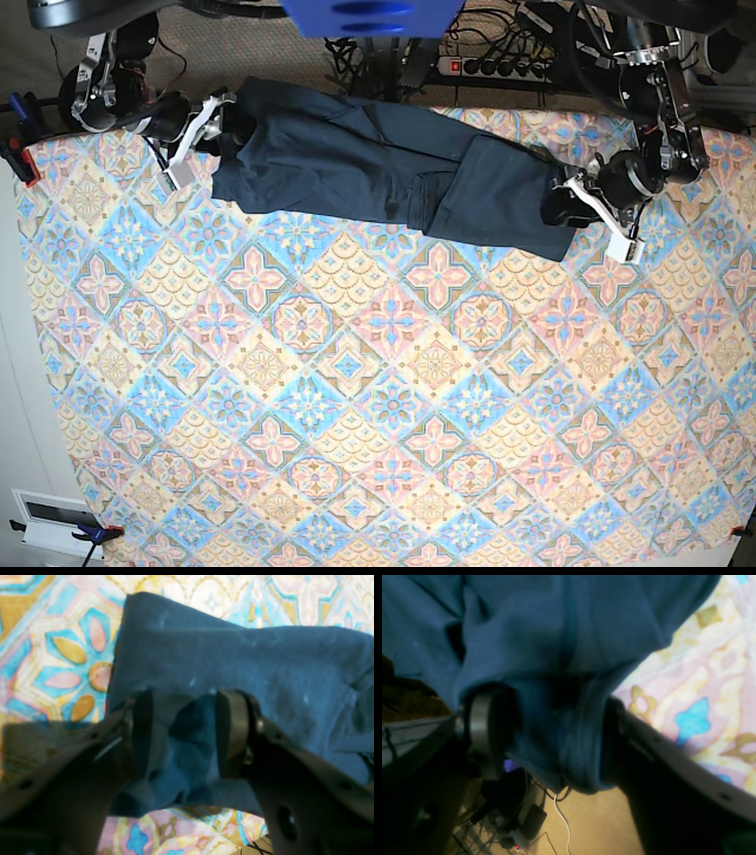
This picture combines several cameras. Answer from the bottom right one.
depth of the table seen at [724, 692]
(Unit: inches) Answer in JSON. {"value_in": 4.0}
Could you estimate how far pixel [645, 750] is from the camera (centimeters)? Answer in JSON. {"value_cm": 7.4}
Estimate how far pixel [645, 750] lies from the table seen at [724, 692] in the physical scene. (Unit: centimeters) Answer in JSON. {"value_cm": 5.5}
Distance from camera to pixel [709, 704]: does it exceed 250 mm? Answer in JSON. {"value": false}
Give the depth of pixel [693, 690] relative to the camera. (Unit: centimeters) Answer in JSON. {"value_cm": 10.7}
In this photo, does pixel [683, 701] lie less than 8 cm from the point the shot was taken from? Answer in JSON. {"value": false}
